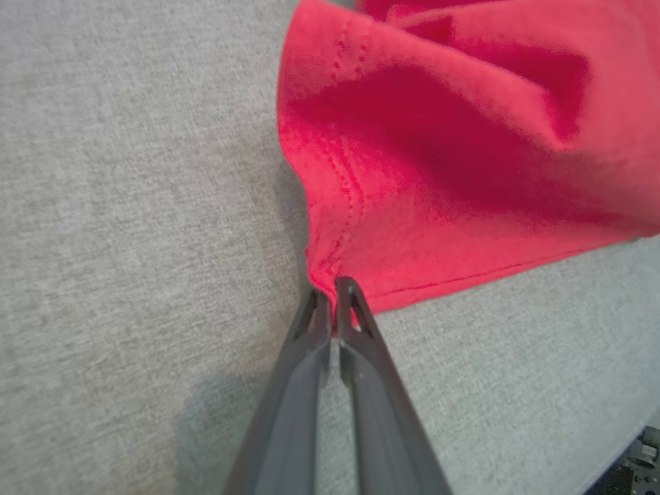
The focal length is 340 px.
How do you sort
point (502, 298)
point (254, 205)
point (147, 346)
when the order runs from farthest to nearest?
point (502, 298) → point (254, 205) → point (147, 346)

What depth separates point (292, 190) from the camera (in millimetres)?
117

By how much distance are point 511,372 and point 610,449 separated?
69mm

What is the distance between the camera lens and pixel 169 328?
0.310 ft

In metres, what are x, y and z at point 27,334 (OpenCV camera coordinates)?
(-0.075, 0.022, 0.085)

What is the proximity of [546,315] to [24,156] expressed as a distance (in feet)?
0.625

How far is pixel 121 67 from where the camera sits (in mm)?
115

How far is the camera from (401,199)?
111mm

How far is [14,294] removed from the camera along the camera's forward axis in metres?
0.086

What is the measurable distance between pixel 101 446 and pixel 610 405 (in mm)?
189

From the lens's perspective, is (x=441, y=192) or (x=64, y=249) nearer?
(x=64, y=249)

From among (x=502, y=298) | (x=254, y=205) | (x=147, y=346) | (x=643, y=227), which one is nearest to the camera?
(x=147, y=346)

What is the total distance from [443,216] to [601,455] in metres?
0.124

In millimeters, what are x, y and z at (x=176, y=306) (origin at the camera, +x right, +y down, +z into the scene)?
(-43, 16, 97)

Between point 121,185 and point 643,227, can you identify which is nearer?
point 121,185

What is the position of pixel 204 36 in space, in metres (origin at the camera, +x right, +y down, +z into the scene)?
(-0.048, -0.081, 0.129)

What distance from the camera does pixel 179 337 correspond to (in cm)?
9.5

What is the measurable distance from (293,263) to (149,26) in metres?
0.105

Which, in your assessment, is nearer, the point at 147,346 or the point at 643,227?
the point at 147,346

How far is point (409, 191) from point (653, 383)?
16.3cm

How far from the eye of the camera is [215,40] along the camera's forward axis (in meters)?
0.129

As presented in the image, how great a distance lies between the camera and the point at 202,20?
0.431ft

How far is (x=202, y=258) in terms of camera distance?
0.102 meters
